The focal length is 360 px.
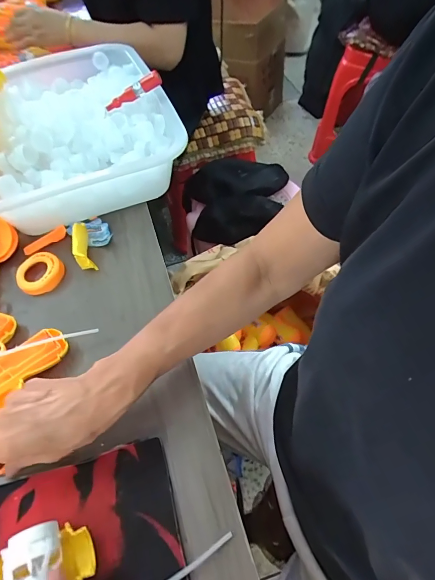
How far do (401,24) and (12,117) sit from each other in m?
1.32

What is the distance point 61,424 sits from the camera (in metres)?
0.29

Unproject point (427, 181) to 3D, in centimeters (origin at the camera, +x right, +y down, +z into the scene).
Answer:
(11.1, -5.7, 18.8)

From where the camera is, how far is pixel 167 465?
327mm

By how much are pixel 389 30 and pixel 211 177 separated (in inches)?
34.83

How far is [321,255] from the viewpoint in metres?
0.32

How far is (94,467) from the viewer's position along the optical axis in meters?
0.33

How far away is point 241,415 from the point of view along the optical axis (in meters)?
0.49

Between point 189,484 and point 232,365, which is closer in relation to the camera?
point 189,484

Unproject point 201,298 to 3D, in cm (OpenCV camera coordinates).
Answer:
(-1.5, 0.8, 34.4)

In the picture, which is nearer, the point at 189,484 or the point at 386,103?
the point at 386,103

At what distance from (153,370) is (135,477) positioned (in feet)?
0.33

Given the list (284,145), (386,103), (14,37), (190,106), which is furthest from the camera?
(284,145)

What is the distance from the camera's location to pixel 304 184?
29.4cm

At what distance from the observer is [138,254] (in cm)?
47.9

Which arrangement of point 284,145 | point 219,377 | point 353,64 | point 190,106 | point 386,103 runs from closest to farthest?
point 386,103, point 219,377, point 190,106, point 353,64, point 284,145

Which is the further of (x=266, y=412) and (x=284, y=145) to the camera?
(x=284, y=145)

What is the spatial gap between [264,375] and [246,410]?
0.175 feet

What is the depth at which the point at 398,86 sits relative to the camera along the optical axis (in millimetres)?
206

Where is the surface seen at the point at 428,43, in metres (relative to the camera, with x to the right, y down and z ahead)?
(0.116, -0.135, 0.195)

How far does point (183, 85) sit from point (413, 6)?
36.25 inches

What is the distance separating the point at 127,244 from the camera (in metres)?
0.48

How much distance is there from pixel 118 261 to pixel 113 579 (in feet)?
1.08
